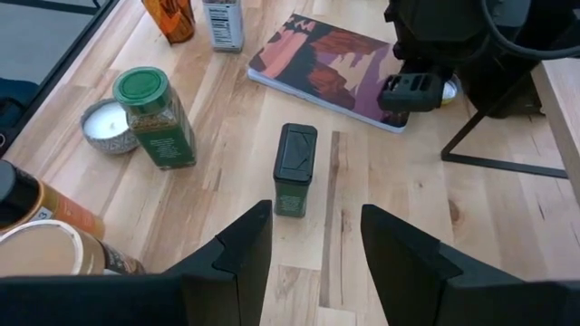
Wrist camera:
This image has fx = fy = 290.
To line the gripper up with the green-topped jar @ column 155, row 118, it should move 13 cm left and 0 cm up.
The side offset from the fingertips to the candle tin @ column 103, row 122 works out to 22 cm left.
Seen from the camera, the candle tin @ column 103, row 122 lies at a depth of 32 cm.
Along where the gripper points, the separation between its tips and the green-topped jar @ column 155, row 118 is 16 cm.
